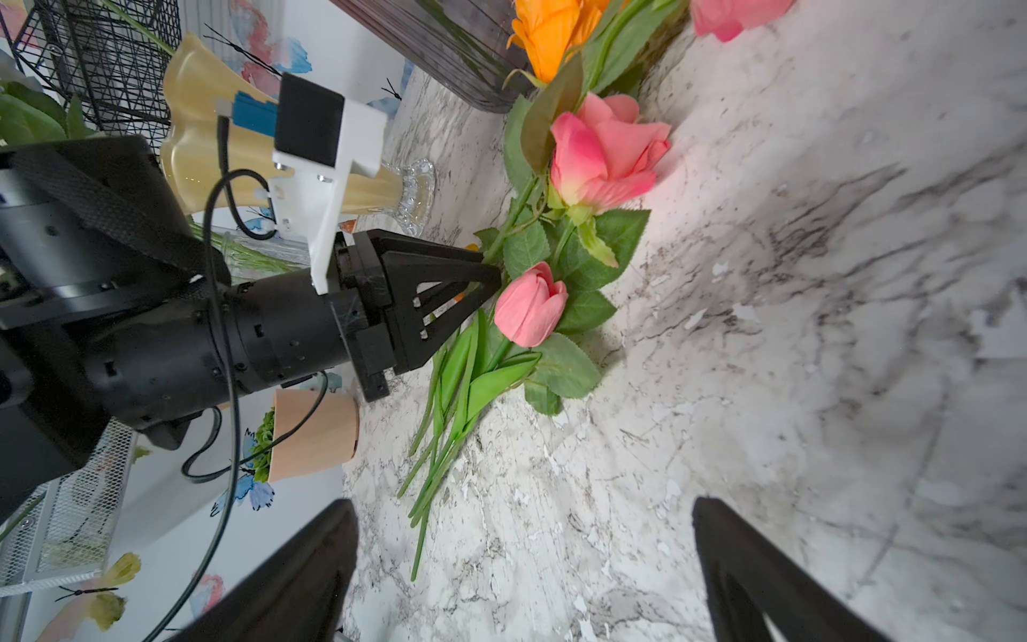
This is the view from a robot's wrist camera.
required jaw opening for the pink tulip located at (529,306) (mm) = 40
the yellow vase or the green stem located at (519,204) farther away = yellow vase
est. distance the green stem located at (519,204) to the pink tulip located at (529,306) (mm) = 60
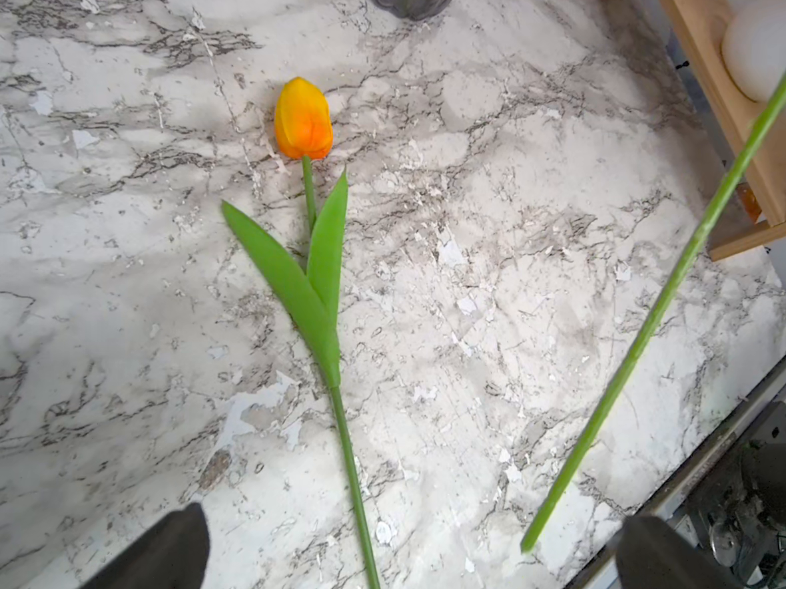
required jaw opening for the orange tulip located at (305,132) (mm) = 31
